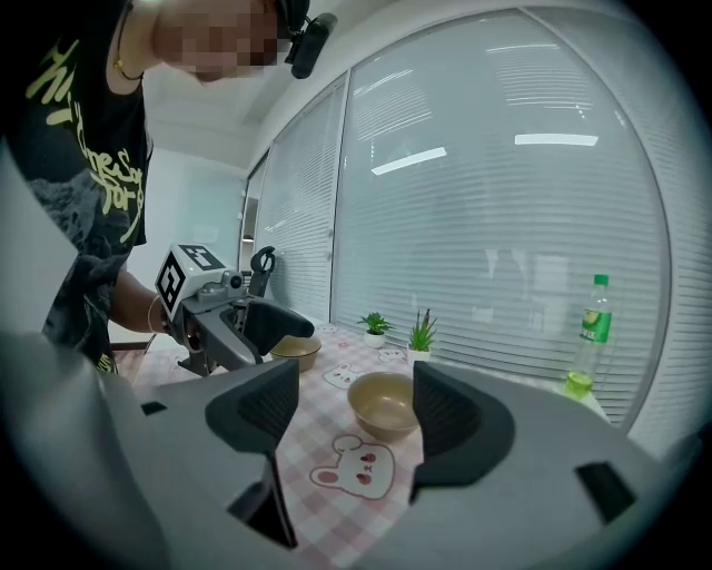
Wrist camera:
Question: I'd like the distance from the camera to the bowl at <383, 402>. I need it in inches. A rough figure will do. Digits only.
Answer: 9

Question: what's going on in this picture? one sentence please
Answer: a person in a black printed t-shirt stands by a table with a pink checked bunny tablecloth, bowls, little potted plants and a bottle, seen from between the jaws of a gripper.

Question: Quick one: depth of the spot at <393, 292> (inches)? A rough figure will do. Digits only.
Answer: 21

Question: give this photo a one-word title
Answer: tabletop

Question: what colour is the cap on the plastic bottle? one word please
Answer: green

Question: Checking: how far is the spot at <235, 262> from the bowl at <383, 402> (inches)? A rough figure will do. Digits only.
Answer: 94

